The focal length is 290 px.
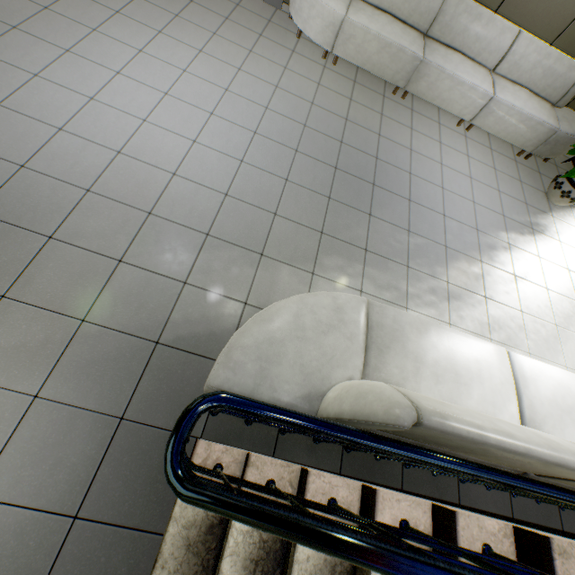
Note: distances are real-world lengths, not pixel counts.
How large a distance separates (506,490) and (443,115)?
514cm

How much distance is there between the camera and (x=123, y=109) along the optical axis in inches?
111

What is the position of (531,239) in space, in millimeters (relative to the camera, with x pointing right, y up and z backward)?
(3367, 664, -3969)

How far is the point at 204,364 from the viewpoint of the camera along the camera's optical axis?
81.0 inches

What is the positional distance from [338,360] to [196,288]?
49.1 inches

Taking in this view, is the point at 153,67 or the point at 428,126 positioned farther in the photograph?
the point at 428,126

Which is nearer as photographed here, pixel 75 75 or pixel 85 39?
pixel 75 75

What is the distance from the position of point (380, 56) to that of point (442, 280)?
11.1ft

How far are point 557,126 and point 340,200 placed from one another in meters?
4.04

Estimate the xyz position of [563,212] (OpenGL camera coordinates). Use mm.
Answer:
(4381, 1190, -4559)

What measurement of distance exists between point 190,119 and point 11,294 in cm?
227

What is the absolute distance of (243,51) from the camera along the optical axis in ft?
12.5

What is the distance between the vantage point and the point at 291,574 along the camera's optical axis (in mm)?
1301

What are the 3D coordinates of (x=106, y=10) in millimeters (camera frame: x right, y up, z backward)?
(-2110, 3231, -3352)

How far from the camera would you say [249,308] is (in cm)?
234

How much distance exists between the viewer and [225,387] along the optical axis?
1.48 metres

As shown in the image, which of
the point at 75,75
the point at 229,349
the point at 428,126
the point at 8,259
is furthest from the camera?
the point at 428,126

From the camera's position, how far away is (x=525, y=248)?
12.6ft

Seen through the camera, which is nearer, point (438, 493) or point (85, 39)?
point (438, 493)

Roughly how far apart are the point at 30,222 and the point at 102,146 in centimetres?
93

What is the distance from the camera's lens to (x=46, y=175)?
2299 millimetres

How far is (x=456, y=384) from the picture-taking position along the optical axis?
6.07 ft

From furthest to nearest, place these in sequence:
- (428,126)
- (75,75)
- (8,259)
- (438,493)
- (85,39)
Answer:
(428,126) > (85,39) > (75,75) > (438,493) > (8,259)
